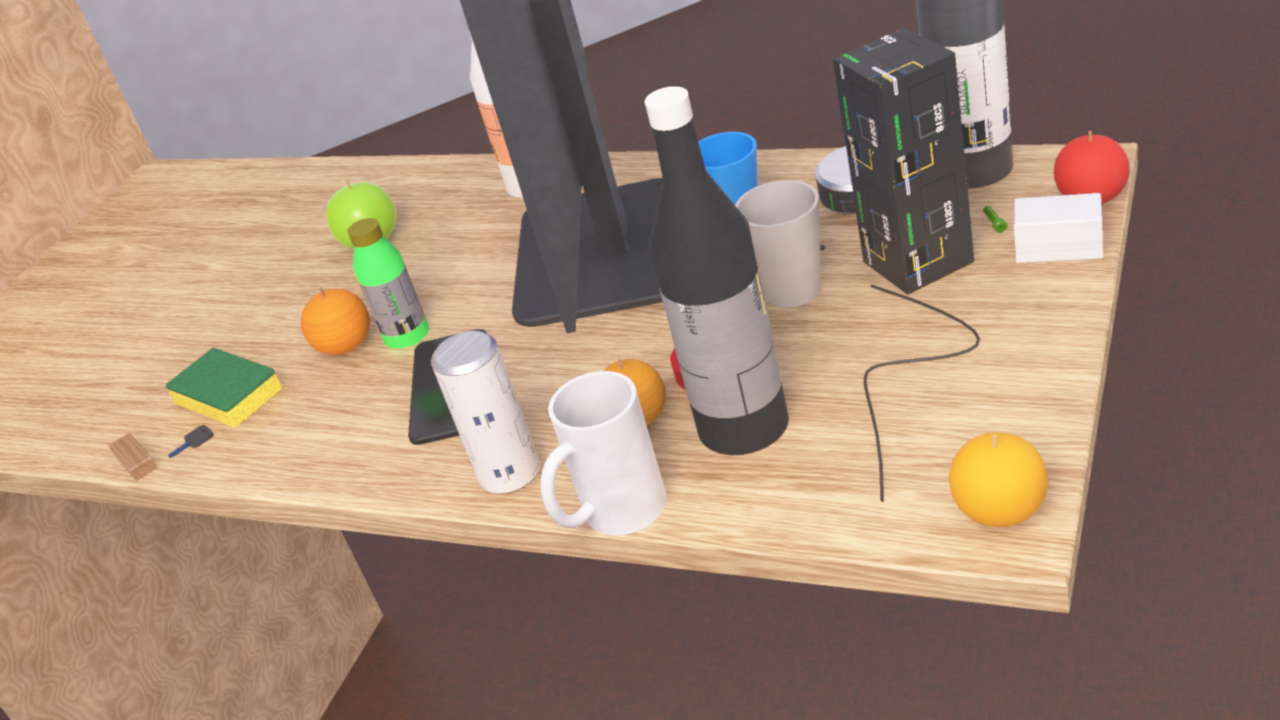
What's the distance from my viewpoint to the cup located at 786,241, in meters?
1.18m
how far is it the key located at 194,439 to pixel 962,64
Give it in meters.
0.78m
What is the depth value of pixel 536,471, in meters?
1.12m
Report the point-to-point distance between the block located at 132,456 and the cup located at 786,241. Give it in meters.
0.63m
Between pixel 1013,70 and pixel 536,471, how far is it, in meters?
2.58m
